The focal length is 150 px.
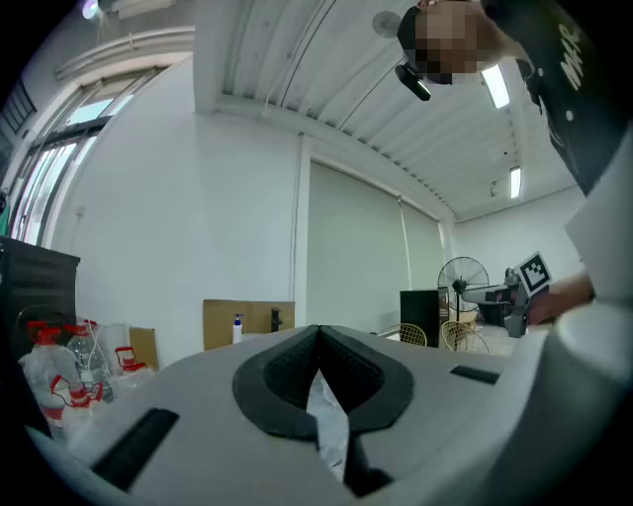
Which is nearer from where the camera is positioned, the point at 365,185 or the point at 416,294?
the point at 416,294

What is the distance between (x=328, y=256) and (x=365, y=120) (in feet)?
5.257

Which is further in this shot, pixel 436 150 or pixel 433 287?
pixel 433 287

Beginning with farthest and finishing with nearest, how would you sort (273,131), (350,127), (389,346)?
(350,127) → (273,131) → (389,346)

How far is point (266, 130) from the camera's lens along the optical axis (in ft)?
3.908

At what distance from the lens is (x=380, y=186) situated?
2.014 meters

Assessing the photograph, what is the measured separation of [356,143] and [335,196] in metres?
0.796

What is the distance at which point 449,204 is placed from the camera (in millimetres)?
2900

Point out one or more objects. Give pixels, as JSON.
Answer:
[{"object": "fan", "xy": [463, 279]}]

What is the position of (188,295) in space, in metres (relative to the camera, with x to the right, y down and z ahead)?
(-0.797, 0.266, 0.741)

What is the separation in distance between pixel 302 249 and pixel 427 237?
2787 mm

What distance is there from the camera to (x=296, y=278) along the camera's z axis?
42.03 inches

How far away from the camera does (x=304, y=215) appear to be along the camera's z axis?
3.912 ft

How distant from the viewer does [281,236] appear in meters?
1.100

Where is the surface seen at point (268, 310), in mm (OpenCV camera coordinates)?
(-321, 391, 931)

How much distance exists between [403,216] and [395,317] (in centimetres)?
158.9

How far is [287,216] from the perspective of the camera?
1.150 metres

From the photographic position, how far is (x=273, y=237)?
1.070m
